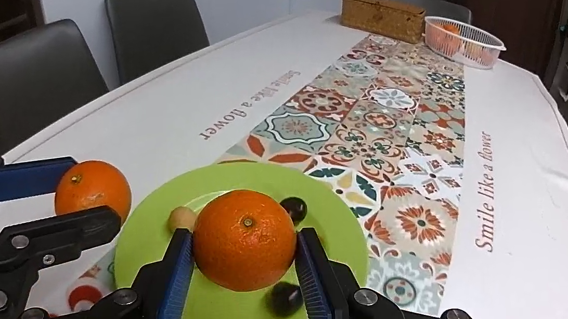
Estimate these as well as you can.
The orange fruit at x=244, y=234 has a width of 0.037 m.
